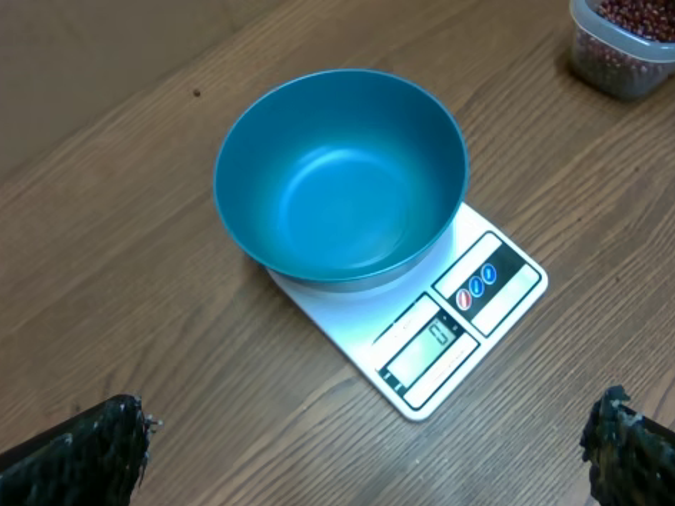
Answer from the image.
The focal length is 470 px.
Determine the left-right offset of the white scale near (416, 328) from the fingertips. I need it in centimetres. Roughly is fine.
3 right
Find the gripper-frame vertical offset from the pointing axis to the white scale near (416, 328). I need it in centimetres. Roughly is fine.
12 down
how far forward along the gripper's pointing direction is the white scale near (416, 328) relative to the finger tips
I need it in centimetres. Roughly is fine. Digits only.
21
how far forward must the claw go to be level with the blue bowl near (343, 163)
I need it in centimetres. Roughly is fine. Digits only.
30
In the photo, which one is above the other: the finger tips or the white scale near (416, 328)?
The white scale near (416, 328).
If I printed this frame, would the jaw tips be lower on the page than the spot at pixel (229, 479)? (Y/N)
N.
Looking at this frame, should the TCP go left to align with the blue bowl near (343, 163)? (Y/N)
Y.
